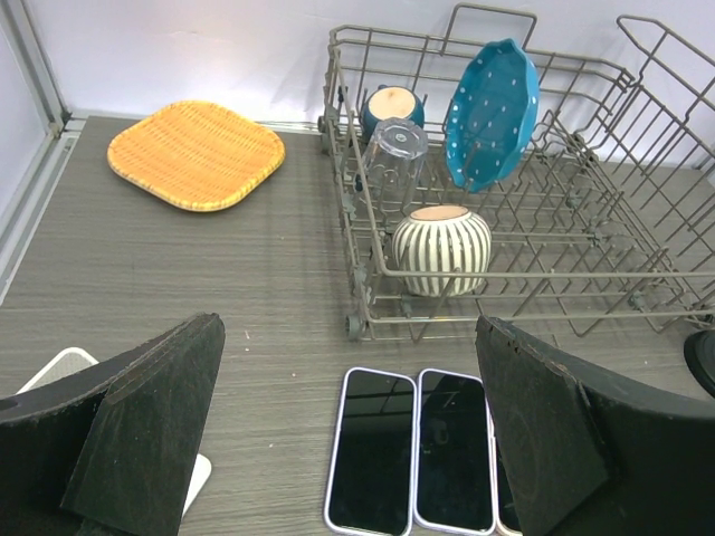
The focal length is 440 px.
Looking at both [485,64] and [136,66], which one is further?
[136,66]

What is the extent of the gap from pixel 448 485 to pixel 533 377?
33.5 cm

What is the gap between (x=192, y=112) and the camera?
2.128ft

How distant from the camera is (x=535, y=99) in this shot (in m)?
0.494

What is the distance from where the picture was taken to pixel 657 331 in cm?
56.4

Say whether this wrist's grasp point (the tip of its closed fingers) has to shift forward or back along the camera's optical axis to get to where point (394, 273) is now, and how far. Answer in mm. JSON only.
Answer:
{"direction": "forward", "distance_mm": 194}

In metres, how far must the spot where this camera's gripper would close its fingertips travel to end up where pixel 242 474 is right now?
0.295

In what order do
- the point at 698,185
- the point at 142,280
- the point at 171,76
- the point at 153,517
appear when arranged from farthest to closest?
1. the point at 698,185
2. the point at 171,76
3. the point at 142,280
4. the point at 153,517

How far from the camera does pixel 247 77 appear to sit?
66.7cm

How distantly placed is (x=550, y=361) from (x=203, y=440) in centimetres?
36.6

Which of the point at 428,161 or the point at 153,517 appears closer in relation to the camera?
the point at 153,517

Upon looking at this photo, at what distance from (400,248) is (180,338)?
1.090 feet

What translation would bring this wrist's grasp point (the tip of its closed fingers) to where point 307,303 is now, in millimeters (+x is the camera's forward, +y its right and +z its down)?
(349, -54, 19)

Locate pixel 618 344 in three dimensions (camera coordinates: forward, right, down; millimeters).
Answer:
(541, 323, 92)

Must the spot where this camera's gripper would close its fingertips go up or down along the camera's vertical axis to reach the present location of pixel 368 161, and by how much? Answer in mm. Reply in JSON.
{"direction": "up", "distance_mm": 148}

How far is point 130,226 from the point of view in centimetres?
52.2

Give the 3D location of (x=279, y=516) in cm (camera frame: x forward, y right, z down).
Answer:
(36.3, -6.6, 20.5)

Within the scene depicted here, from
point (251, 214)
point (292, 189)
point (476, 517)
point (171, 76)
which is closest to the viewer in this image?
point (476, 517)

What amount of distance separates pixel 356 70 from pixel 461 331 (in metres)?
0.427

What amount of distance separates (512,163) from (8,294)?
573 millimetres

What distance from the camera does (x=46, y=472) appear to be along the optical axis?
6.3 centimetres

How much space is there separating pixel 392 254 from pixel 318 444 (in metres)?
0.197

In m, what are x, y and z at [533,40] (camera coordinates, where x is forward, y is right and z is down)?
(0.670, 0.270, -0.355)

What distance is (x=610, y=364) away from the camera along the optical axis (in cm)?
52.0

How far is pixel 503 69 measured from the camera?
55.5 centimetres

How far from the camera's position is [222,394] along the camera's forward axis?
0.417m

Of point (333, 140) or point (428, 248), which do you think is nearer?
point (428, 248)
